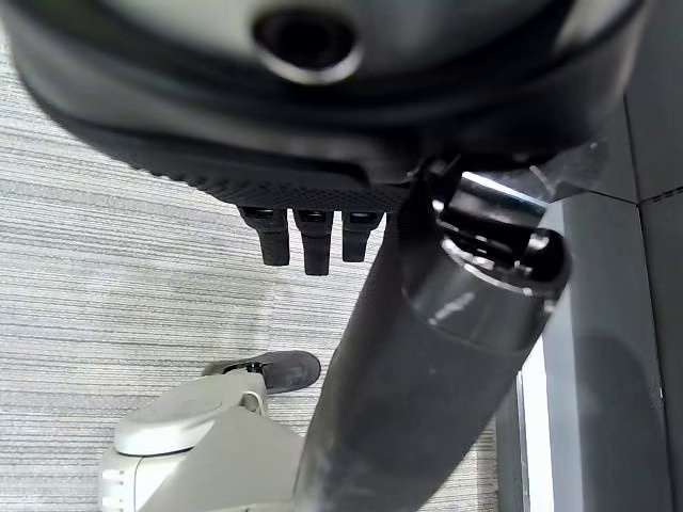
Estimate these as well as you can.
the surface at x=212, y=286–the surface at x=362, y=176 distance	55 cm
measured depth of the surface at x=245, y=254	58 cm
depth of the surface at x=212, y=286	56 cm
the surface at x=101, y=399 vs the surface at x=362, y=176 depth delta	42 cm
